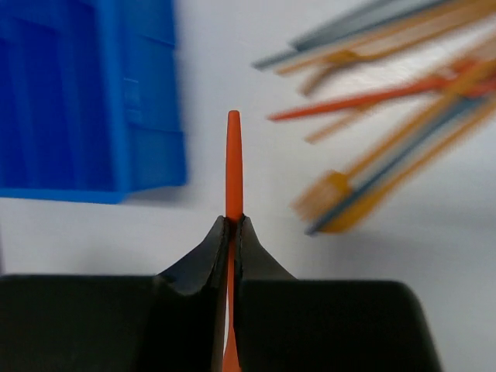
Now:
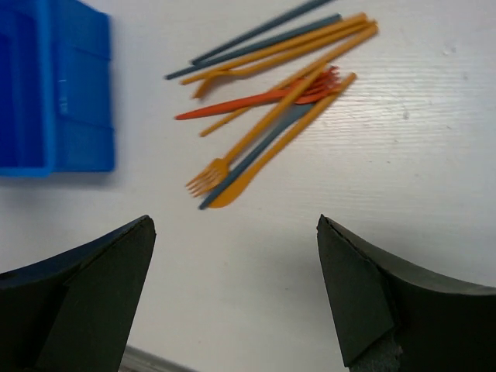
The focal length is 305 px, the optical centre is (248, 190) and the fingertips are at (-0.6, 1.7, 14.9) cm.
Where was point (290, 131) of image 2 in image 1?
[449, 137]
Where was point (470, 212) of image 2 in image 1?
out of view
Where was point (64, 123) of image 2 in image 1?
[135, 134]
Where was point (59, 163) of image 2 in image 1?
[133, 186]
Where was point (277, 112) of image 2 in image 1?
[430, 110]
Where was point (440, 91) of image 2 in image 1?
out of view
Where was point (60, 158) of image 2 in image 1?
[134, 179]
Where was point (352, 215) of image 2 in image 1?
out of view
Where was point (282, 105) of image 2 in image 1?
[439, 100]
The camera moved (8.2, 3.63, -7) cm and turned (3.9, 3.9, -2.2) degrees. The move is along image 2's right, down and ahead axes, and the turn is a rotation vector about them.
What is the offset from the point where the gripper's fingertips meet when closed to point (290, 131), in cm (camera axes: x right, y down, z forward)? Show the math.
Same point in image 1: (449, 137)
Lens distortion: small
Without the rotation = (449, 137) rotated by (-3.9, -3.9, 2.2) degrees = (420, 167)
Disparity in x = 420 - 290 = 130 px
Pixels from centre = 420 - 248 = 172 px
Depth = (focal length * move right - pixels from centre * move ahead) / disparity = (305 * 8.2 - 172 * (-7)) / 130 = (2501 - (-1204)) / 130 = 3705 / 130 = 28.5 cm
Right of the camera = (x - centre x) * depth / focal length = (290 - 248) * 28.5 / 305 = 3.9 cm
Down from the camera = (y - centre y) * depth / focal length = (131 - 190) * 28.5 / 305 = -5.5 cm
Offset = (right, down, depth) - fingertips = (3.9, -5.5, 28.5) - (-0.6, 1.7, 14.9) = (4.5, -7.2, 13.6) cm
Would the fingertips close on that exact spot? no
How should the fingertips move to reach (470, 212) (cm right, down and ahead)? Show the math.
Same point in image 1: out of view, so can't triangulate
Depth: about 23.0 cm
Right of the camera: about 17.0 cm
Down from the camera: about 1.7 cm
Offset = (right, down, depth) - fingertips = (17.0, 1.7, 23.0) - (-0.6, 1.7, 14.9) = (17.6, 0.0, 8.1) cm
Would the fingertips close on that exact spot? no
